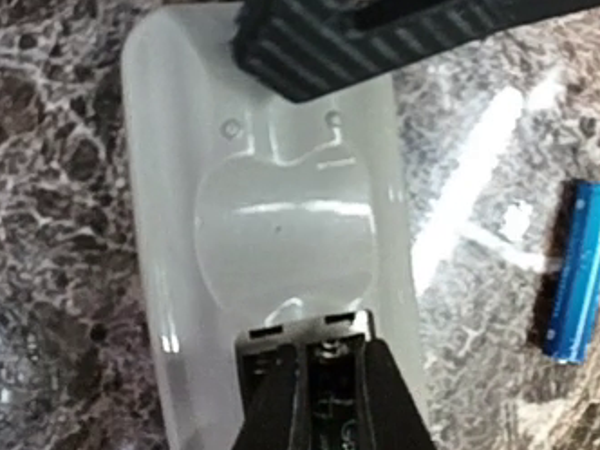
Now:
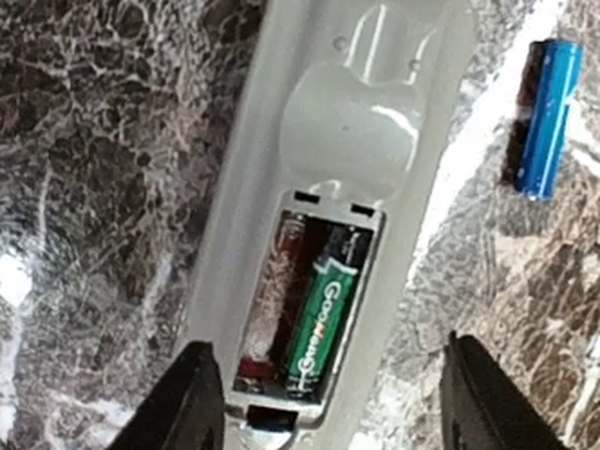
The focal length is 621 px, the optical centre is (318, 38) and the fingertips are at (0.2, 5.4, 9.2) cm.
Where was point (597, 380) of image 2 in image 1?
out of view
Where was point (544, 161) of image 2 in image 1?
[577, 321]
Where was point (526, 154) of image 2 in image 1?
[557, 313]
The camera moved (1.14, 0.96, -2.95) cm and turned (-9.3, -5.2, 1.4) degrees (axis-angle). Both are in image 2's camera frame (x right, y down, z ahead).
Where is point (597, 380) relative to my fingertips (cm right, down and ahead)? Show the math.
In image 1: out of view, so can't triangulate
Depth by eye ≈ 16.4 cm
Right of the camera ≈ 8.9 cm
Down from the camera ≈ 10.9 cm
From the fingertips = (right, down, depth) - fingertips = (8.9, 10.9, 16.4) - (0.2, 5.4, 9.2) = (8.7, 5.5, 7.2) cm
If I closed now, would that point be between the fingertips? no
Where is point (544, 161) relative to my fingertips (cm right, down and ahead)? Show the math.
In image 1: (577, 321)
Lens distortion: too large to triangulate
Depth by eye ≈ 15.4 cm
Right of the camera ≈ 6.0 cm
Down from the camera ≈ 3.2 cm
From the fingertips = (right, down, depth) - fingertips = (6.0, 3.2, 15.4) - (0.2, 5.4, 9.2) = (5.8, -2.2, 6.2) cm
If I closed now, would that point be between the fingertips? no
